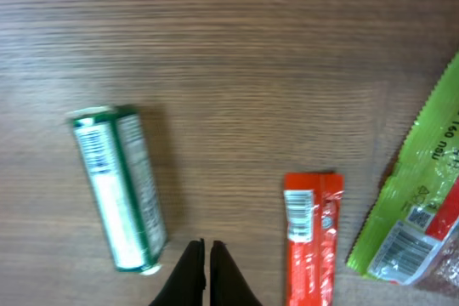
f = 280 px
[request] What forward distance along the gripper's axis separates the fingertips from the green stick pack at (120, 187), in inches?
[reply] 2.2 inches
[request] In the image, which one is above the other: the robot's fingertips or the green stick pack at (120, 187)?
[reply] the green stick pack at (120, 187)
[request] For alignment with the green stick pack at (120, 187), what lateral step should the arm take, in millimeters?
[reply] left by 47 millimeters
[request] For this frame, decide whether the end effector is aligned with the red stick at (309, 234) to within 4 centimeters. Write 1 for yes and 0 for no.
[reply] 0
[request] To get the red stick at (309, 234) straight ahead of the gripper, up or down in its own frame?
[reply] down
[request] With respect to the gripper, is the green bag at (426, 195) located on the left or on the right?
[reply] right
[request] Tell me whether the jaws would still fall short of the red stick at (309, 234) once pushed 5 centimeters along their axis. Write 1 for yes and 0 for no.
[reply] 1
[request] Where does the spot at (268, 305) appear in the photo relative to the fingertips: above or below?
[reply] below
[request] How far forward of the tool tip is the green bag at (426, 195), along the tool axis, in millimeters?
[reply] 58 millimeters
